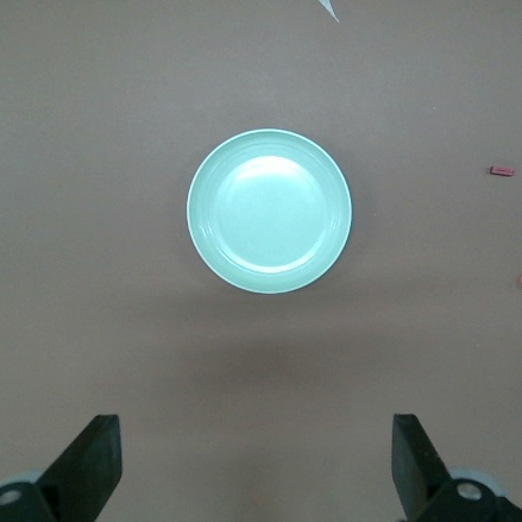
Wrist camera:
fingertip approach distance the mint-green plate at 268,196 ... 16 inches
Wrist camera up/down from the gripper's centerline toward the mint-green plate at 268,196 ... Up
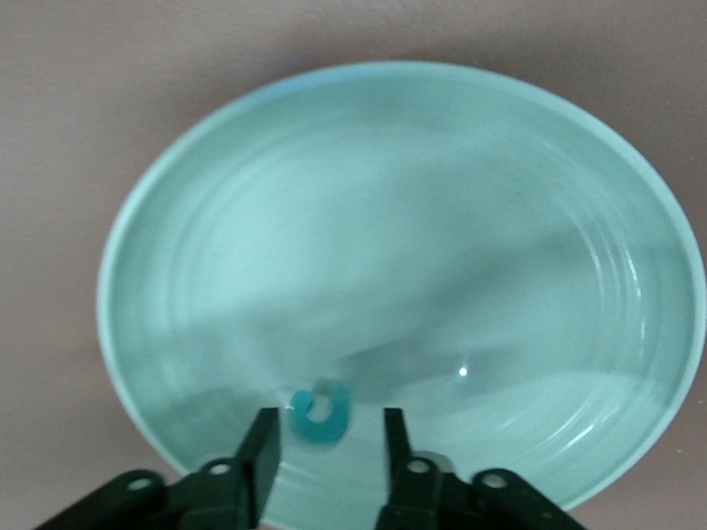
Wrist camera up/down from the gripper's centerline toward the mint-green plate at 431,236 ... Up
